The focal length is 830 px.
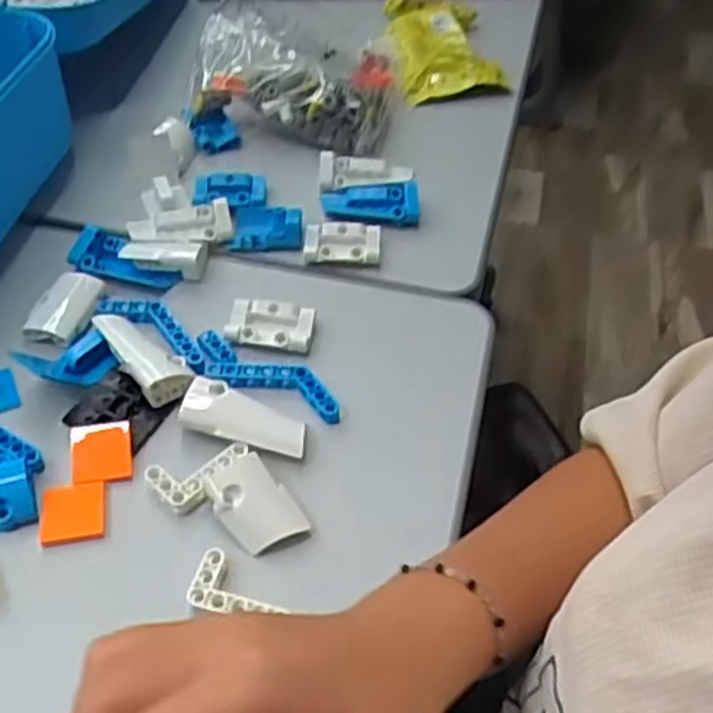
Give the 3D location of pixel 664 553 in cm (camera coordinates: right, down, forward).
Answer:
(9.8, 6.3, 26.8)

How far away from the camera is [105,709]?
0.243 m

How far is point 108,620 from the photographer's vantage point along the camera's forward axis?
40.1 centimetres

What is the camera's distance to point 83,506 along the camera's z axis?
422 millimetres

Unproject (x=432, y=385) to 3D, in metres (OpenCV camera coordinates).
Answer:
(0.044, 0.017, 0.479)

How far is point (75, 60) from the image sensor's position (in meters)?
0.644

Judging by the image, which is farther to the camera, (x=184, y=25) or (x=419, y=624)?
(x=184, y=25)

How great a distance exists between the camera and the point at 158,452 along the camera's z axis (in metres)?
0.443

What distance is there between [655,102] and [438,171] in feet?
4.197

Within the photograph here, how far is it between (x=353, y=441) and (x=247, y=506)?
2.81 inches

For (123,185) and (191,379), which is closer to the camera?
(191,379)

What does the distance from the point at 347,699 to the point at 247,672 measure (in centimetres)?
3.2

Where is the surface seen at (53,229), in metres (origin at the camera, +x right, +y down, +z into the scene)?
(-0.207, -0.087, 0.568)

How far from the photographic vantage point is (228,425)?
1.468 feet

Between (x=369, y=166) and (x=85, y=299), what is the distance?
22.3 cm

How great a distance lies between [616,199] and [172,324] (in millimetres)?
1217

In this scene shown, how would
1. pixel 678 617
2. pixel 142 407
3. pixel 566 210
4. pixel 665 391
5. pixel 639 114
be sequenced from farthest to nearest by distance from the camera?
pixel 639 114
pixel 566 210
pixel 142 407
pixel 665 391
pixel 678 617

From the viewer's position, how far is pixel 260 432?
44.7cm

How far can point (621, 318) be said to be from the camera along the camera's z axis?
1.333 meters

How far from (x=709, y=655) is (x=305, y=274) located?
0.350 m

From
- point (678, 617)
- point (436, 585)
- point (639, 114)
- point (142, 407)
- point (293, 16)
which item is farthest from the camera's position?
point (639, 114)

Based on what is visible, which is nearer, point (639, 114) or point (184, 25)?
point (184, 25)

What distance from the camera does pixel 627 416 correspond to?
42.1 centimetres
